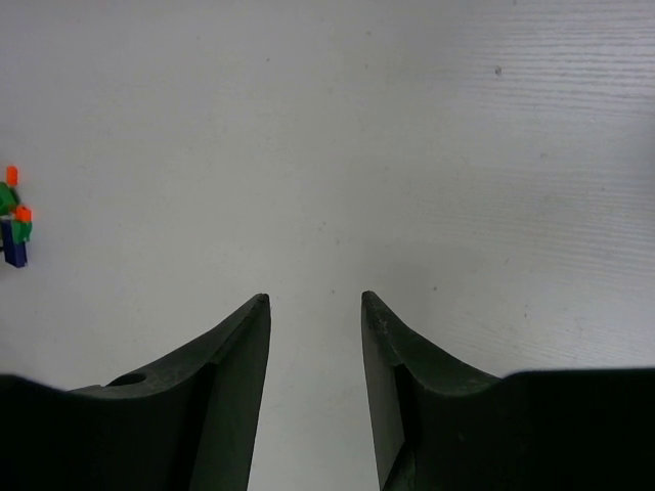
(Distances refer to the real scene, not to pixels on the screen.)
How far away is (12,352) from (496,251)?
76.2 cm

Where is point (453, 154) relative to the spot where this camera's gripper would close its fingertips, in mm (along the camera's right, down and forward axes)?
(90, -83, 125)

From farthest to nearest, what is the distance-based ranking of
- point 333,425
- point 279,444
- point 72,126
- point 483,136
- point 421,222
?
point 72,126
point 279,444
point 333,425
point 421,222
point 483,136

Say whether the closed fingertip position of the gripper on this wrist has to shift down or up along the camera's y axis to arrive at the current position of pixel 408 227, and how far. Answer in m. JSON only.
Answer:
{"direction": "up", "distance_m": 0.035}

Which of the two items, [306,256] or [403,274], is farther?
[306,256]

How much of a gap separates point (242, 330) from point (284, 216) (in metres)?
0.249

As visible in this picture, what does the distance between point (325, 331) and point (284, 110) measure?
190 mm

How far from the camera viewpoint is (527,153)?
0.833 ft

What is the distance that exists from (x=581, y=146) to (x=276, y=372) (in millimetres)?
314

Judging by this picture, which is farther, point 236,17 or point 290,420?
point 290,420

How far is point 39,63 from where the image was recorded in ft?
1.474

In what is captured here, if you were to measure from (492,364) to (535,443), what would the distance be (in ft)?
0.963

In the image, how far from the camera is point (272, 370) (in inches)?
15.63

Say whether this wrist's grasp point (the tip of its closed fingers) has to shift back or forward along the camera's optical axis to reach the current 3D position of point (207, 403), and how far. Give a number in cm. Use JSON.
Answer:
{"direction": "back", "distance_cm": 7.7}

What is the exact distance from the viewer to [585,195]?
0.245 meters

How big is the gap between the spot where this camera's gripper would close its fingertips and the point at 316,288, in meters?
0.202

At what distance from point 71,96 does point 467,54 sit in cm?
41.5

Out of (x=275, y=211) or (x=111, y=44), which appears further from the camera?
(x=111, y=44)

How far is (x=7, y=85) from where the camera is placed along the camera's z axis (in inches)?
19.16

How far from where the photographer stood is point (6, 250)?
0.557m

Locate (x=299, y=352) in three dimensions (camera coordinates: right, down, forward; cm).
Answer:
(-2.8, 9.7, 37.7)

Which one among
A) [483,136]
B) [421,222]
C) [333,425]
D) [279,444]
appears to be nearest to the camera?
[483,136]

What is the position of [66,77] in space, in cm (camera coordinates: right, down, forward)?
(-28.7, -18.6, 43.5)

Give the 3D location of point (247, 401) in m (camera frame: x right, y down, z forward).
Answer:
(-0.022, 0.040, 0.105)

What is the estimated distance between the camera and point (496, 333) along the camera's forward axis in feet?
0.949

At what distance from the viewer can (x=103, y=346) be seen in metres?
0.529

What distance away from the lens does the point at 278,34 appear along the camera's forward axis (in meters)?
0.310
